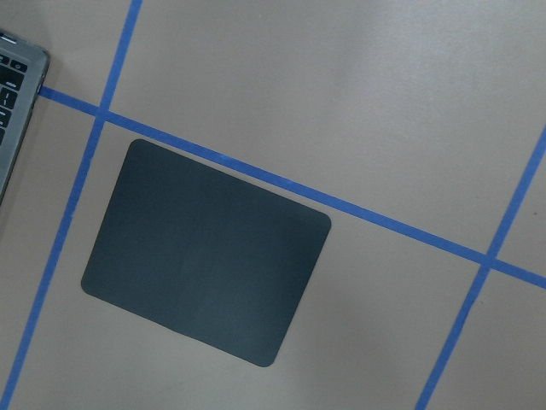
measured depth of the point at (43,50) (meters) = 0.37
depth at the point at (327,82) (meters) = 0.36
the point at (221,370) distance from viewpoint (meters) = 0.40
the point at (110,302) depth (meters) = 0.40
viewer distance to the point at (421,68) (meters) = 0.36
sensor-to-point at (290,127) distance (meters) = 0.37
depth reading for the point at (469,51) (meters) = 0.35
